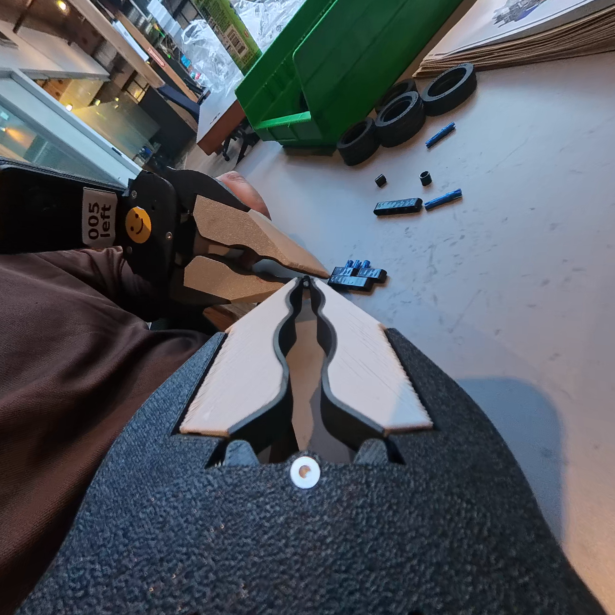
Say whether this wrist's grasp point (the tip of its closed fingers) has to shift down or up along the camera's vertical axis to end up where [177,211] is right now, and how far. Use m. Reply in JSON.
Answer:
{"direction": "up", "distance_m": 0.051}

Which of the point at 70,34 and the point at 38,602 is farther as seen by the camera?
the point at 70,34

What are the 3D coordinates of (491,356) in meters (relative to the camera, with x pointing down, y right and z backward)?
(0.024, 0.089, -0.125)

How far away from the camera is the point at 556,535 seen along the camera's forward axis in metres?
0.089

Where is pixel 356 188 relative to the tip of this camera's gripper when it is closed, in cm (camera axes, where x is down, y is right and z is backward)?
(-10.6, 5.0, -10.8)

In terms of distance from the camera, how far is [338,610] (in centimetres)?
3.6

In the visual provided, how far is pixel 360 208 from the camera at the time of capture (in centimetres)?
24.2

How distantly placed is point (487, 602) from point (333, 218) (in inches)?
10.28

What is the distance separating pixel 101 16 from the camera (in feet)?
10.976

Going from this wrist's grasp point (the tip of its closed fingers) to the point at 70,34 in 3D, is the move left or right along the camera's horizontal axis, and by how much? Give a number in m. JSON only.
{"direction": "left", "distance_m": 4.250}

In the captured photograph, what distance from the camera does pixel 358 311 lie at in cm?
10.7

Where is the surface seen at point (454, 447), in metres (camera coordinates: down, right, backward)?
(0.033, 0.034, -0.060)

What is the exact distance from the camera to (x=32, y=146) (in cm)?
331.3

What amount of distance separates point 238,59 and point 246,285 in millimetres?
634

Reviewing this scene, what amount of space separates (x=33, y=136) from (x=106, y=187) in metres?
5.091

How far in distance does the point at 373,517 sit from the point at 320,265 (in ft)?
0.430

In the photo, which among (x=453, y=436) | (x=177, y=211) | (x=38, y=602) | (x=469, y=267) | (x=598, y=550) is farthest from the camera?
(x=177, y=211)

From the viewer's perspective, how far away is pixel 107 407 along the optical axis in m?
0.216

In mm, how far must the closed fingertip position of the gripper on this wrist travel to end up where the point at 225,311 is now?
826

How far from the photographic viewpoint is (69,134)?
3.550 m

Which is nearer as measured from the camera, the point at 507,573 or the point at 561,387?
the point at 507,573

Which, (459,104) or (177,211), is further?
(459,104)

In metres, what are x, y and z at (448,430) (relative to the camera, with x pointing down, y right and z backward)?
(0.030, 0.035, -0.064)

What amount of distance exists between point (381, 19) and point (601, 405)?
1.254ft

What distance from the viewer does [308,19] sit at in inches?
15.69

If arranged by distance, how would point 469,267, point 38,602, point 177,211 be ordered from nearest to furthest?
1. point 38,602
2. point 469,267
3. point 177,211

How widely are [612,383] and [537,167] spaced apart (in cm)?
13.0
